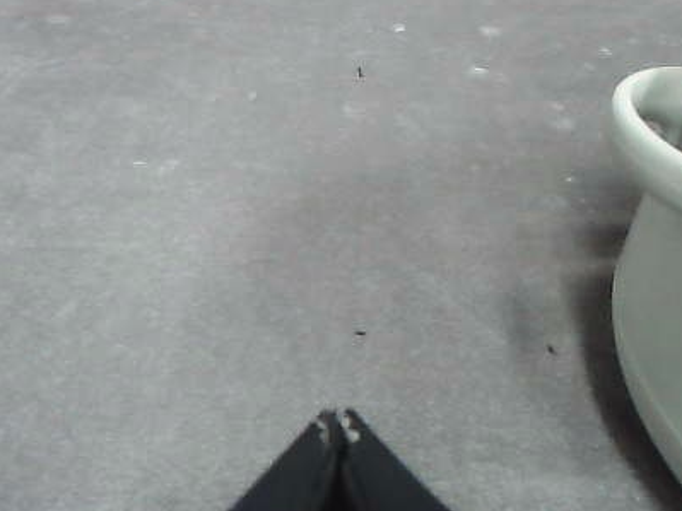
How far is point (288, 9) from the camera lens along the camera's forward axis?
0.58 meters

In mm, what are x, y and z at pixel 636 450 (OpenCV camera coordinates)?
(99, 66, 260)

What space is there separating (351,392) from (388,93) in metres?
0.25

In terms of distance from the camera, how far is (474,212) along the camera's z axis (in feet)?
1.22

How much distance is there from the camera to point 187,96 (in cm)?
46.1

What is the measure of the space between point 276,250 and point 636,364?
0.16 meters

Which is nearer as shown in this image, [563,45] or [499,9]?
[563,45]

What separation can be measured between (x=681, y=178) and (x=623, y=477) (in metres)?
0.12

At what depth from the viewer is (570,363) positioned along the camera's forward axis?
29.2 centimetres

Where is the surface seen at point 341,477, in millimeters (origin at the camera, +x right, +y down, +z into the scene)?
(0, 32, 109)

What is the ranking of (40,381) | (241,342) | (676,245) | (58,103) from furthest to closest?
(58,103)
(241,342)
(40,381)
(676,245)

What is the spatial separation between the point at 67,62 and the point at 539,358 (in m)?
0.35

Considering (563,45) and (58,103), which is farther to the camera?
(563,45)

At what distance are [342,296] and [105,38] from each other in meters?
0.31

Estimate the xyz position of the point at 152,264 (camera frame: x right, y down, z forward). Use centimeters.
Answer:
(-8.0, 0.4, 32.9)

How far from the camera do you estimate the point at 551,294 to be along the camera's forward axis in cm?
32.5

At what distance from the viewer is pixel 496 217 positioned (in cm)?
37.0

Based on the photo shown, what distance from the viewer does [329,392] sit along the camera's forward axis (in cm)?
27.5

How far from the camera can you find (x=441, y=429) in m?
0.26

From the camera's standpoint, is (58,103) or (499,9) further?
(499,9)

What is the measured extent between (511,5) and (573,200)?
0.915 feet

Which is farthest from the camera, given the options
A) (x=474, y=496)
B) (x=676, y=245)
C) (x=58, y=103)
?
(x=58, y=103)

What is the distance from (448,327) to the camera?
30.5cm
